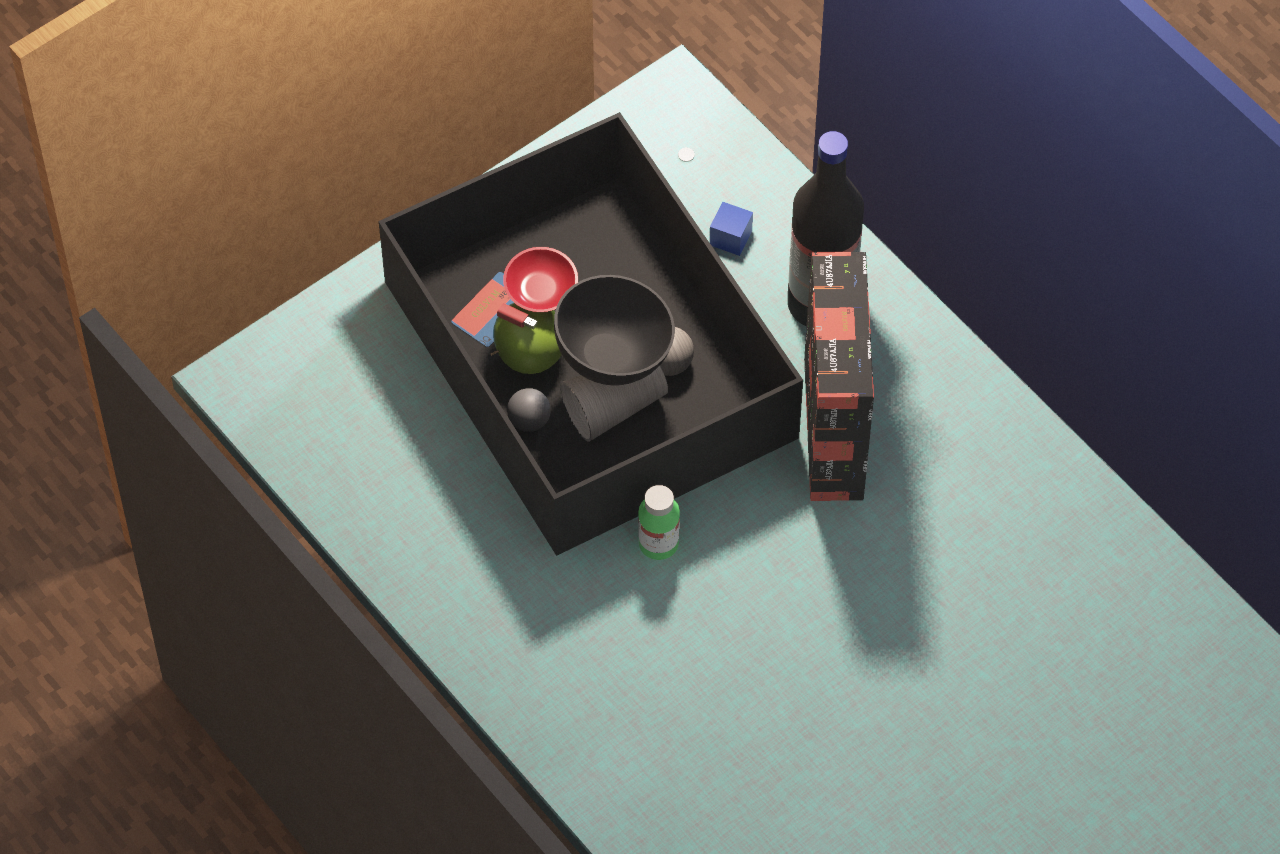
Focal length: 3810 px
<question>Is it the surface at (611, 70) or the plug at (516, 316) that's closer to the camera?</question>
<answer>The plug at (516, 316)</answer>
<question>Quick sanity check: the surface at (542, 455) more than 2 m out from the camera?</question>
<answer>Yes</answer>
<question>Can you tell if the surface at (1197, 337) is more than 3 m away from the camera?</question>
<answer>Yes</answer>
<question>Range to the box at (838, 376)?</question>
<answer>~3.93 m</answer>
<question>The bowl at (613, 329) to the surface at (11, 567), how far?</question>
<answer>~1.04 m</answer>
